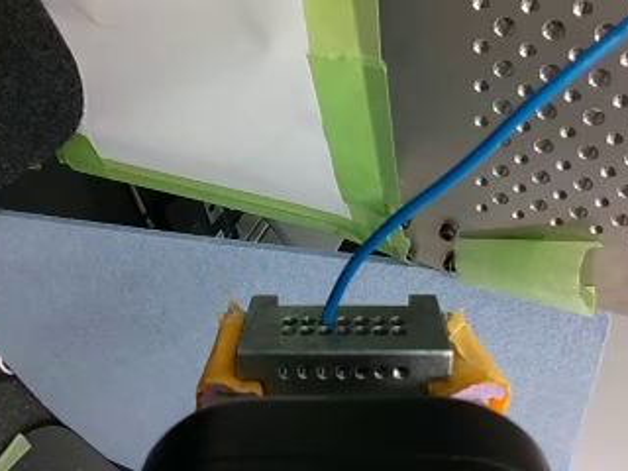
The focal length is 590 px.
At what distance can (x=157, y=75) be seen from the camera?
39.4cm

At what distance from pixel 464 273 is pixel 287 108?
0.492 ft

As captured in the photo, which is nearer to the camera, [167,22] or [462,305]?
[167,22]

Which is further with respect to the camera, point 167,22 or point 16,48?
point 16,48

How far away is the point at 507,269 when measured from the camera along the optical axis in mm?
348

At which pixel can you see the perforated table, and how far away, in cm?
(601, 197), 29.4 cm

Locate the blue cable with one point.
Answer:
(503, 124)

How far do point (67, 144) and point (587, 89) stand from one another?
1.403ft

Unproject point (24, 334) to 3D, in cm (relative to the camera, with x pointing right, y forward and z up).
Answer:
(-31.2, 64.9, -10.7)

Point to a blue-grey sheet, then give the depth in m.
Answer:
(110, 295), 0.543 m

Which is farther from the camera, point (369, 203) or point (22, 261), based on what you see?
point (22, 261)

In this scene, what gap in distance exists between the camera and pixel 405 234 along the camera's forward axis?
38.3cm

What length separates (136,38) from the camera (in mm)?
383

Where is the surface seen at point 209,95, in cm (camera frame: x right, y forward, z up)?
(-6.6, 37.7, 8.8)

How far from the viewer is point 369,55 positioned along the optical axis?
0.292 m

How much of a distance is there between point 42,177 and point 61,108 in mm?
305

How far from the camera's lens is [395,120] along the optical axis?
0.316 metres

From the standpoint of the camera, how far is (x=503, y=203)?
1.063 feet

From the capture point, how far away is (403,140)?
12.75 inches
